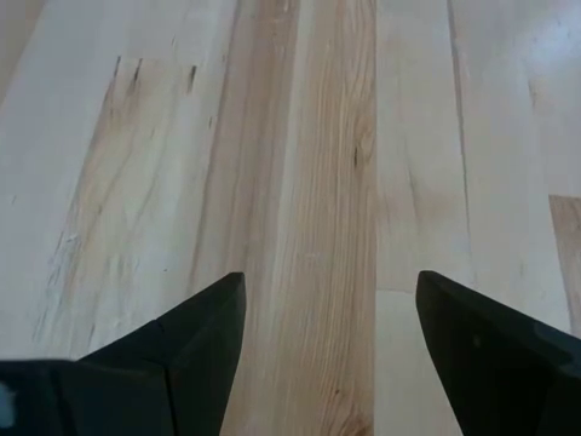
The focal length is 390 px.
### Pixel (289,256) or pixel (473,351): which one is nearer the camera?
pixel (473,351)

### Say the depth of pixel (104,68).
~7.5in

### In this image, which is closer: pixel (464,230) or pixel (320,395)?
pixel (320,395)

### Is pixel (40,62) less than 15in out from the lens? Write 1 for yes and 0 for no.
1

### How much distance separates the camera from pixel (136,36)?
~7.8in

